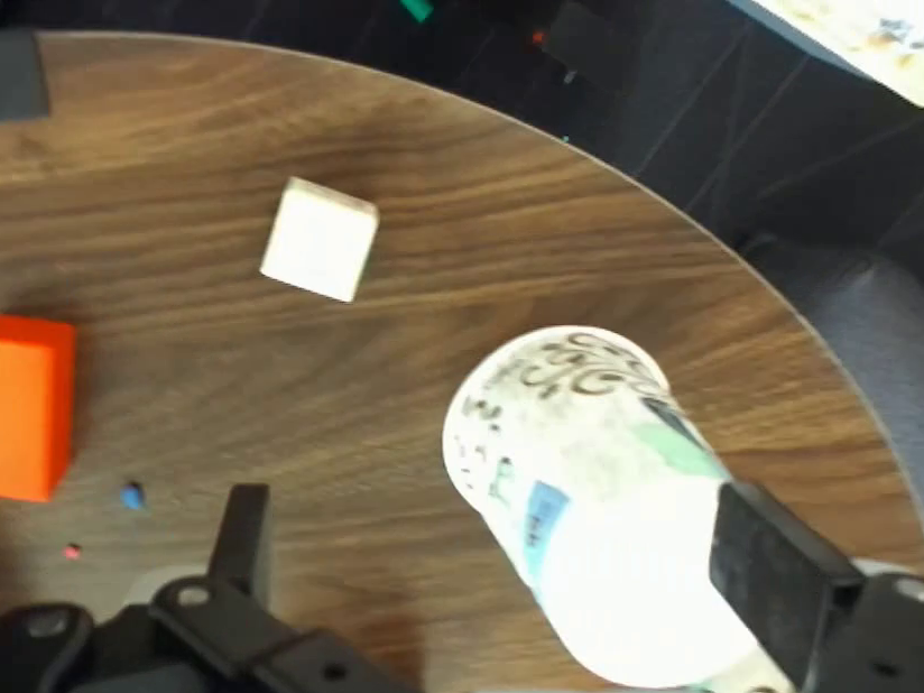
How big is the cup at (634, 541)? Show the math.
Actual size ≈ 13.4 cm
Opposite edges: (503, 345), (721, 672)
Size in the image = √((721 - 503)² + (672 - 345)²) = 393 px
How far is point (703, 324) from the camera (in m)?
0.310
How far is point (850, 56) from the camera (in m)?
0.531
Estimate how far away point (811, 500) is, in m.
0.339
